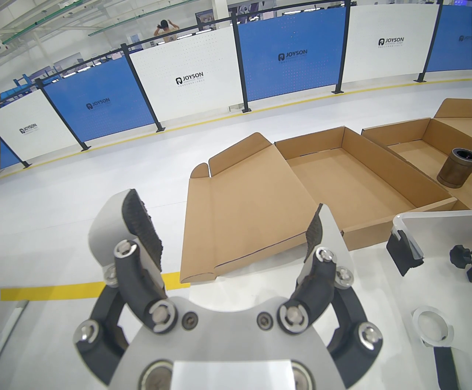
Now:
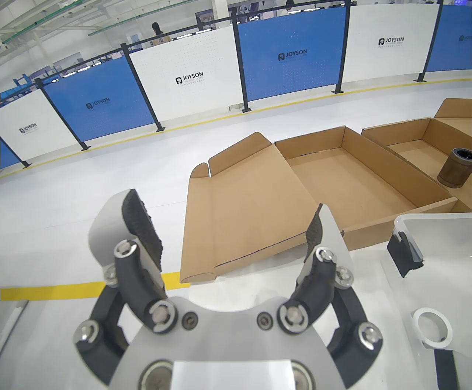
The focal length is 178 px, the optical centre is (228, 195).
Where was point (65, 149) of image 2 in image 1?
[65, 149]
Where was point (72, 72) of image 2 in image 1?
[72, 72]
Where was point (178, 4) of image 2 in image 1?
[178, 4]
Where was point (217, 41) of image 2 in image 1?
[217, 41]
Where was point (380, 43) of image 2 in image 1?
[380, 43]
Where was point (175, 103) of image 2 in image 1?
[175, 103]
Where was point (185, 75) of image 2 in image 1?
[185, 75]
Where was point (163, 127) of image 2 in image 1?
[163, 128]
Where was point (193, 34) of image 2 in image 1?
[193, 34]
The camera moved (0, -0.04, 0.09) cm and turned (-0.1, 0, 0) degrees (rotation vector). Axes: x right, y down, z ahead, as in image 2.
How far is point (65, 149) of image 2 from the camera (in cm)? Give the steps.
Match in image 1: (65, 149)
Lens distortion: too large to triangulate
Depth ≈ 280.9 cm
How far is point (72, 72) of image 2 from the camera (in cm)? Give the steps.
Match in image 1: (72, 72)
Lens distortion: too large to triangulate
Depth ≈ 222.8 cm
